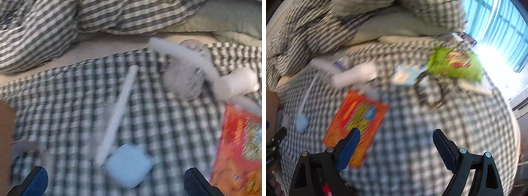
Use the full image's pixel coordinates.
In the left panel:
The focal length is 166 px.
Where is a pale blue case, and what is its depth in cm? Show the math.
Position in the image: (129, 169)
Edges: (113, 180), (144, 151)
Apparent size = √((144 - 113)² + (180 - 151)²) = 42 px
Physical size ≈ 5.0 cm
Distance from the camera = focal length × physical size / apparent size = 166 × 5.0 / 42 = 19.8 cm
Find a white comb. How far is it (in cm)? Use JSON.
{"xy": [119, 109], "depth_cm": 24.1}
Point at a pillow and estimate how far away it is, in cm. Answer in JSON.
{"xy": [229, 18], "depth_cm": 23.1}
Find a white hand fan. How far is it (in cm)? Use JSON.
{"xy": [199, 72], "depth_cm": 19.9}
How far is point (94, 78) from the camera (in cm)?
27.5
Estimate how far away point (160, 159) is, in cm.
19.7
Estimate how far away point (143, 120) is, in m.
0.23
